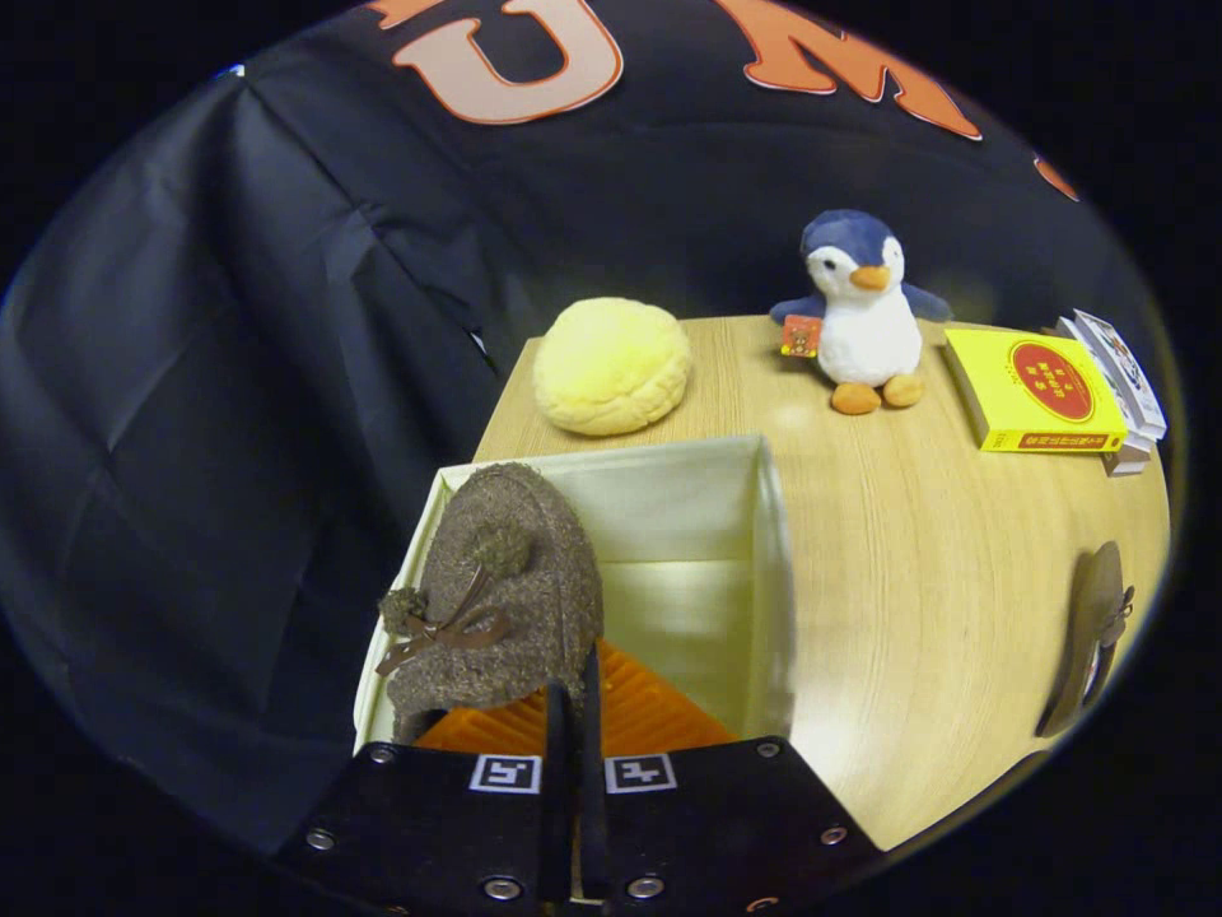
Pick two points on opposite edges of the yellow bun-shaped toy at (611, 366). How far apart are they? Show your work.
Real size: about 15.1 cm
Endpoints: (533, 366), (689, 366)
Size in the image = 689 - 533 = 156 px
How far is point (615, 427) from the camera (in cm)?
40.9
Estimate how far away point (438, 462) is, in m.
0.861
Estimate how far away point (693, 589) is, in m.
0.281
